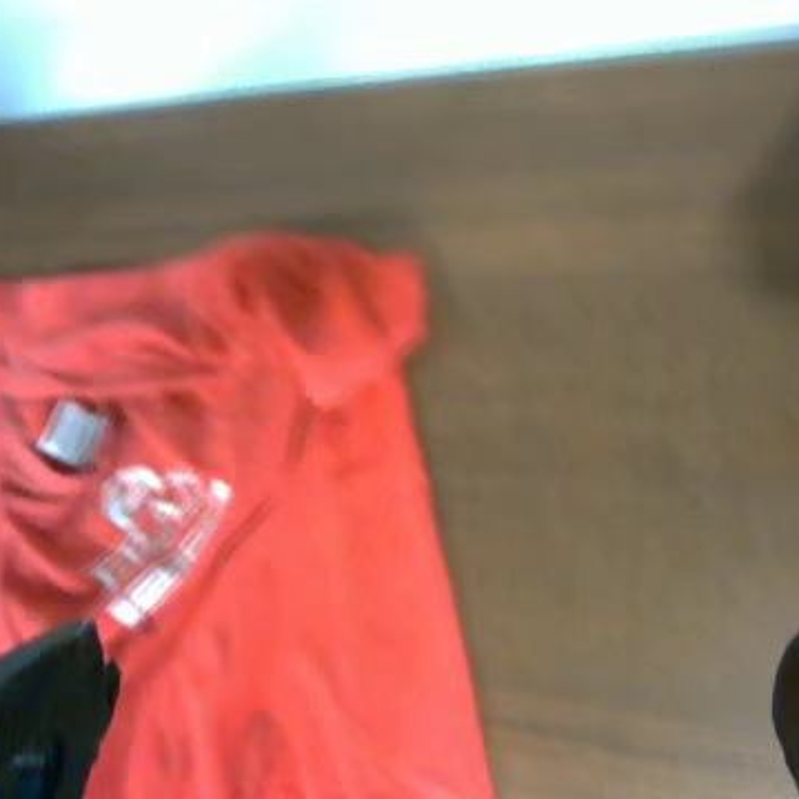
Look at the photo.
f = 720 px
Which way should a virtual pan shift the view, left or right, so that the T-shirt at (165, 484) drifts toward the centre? Left
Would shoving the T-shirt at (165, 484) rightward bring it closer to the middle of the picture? Yes
